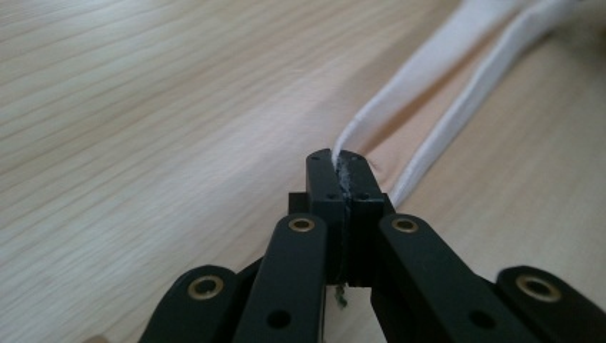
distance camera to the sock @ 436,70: 15.8 cm
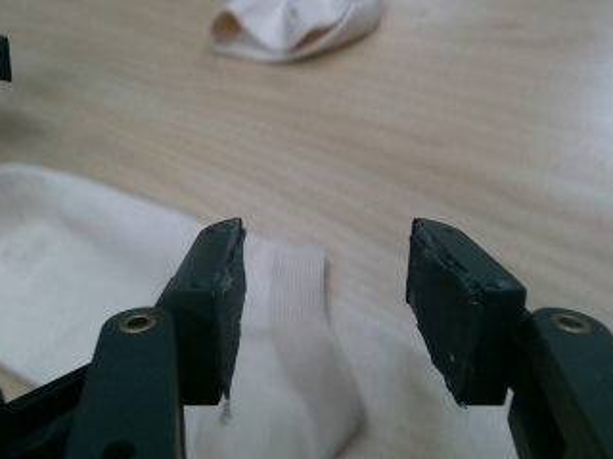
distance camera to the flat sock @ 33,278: 17.1 cm
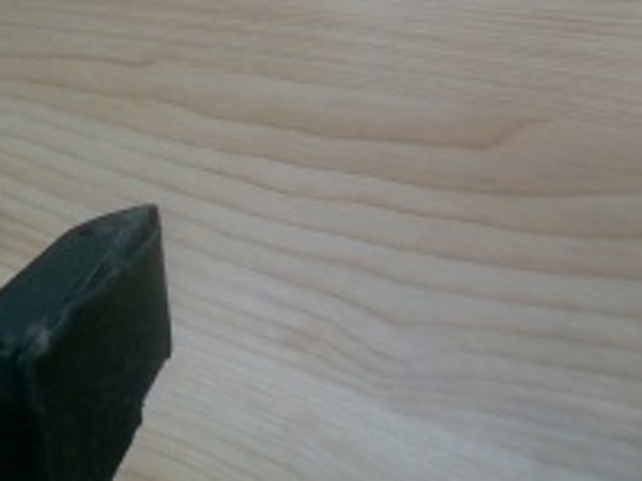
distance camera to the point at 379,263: 16.7 cm
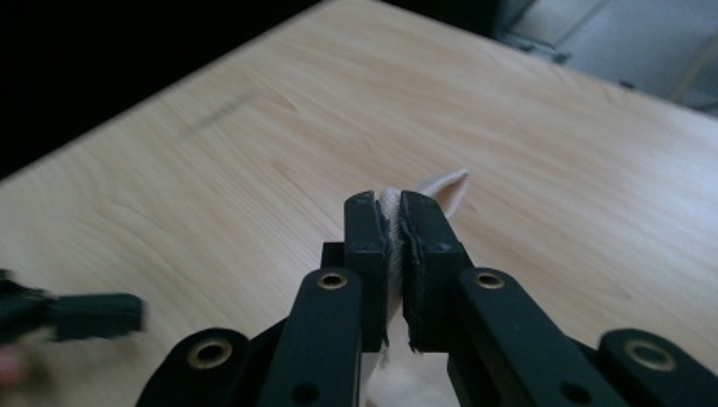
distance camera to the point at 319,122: 31.0 cm
